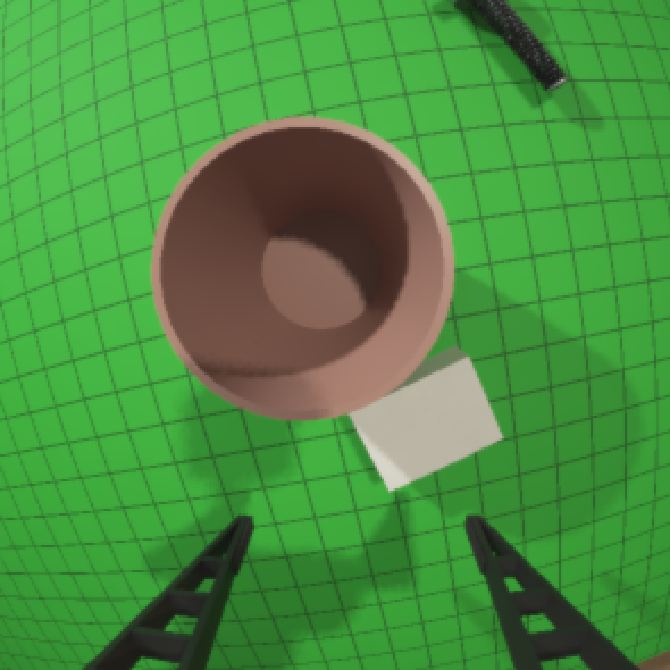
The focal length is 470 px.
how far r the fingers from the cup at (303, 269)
About 0.118 meters straight-line.
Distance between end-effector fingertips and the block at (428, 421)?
0.062 meters, roughly.
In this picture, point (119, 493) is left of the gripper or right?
Confirmed: left.
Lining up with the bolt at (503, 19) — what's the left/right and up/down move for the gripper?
Translate 0.068 meters to the right and 0.208 meters up.
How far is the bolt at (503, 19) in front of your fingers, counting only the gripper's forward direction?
Around 0.068 meters to go.
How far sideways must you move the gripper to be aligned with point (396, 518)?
My estimate is 0.020 meters to the right.
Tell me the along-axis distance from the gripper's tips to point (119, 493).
Something like 0.077 meters.
